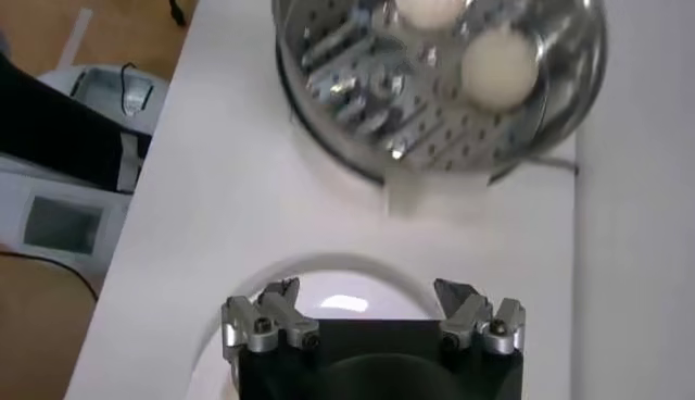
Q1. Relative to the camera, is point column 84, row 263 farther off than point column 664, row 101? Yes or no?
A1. Yes

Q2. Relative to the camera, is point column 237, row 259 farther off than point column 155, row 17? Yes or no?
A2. No

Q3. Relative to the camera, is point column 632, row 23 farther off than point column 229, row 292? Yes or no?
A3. Yes

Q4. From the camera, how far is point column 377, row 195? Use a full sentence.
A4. The distance from the camera to point column 377, row 195 comes out to 18.9 in.

